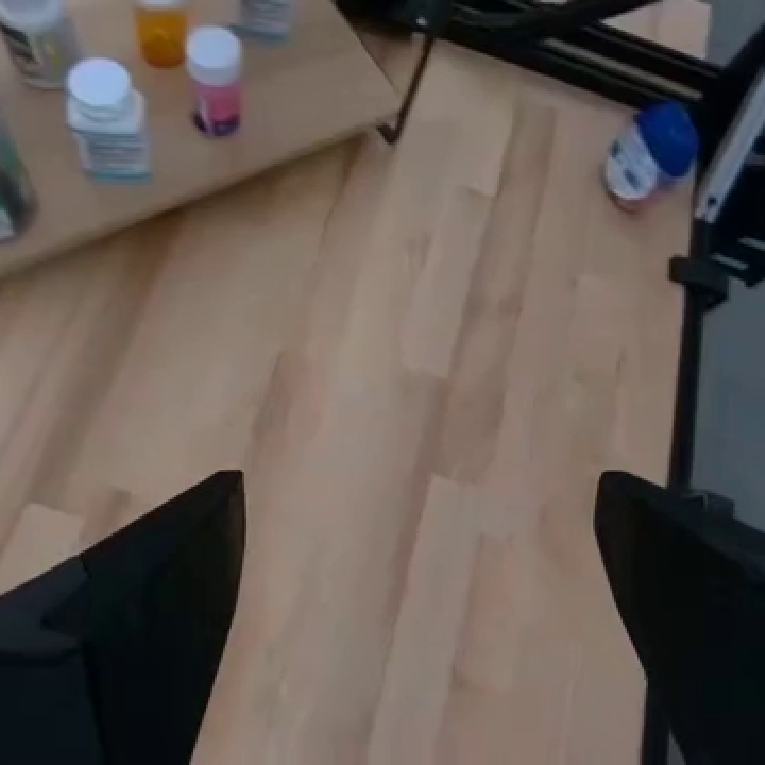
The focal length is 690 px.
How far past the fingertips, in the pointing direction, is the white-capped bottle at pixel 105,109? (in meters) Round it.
0.39m.
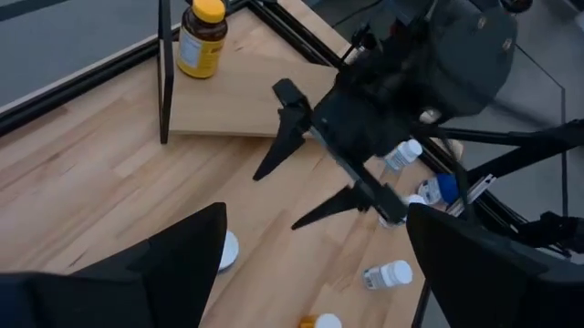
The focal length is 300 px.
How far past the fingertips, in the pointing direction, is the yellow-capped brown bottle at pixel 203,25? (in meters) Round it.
0.41m.
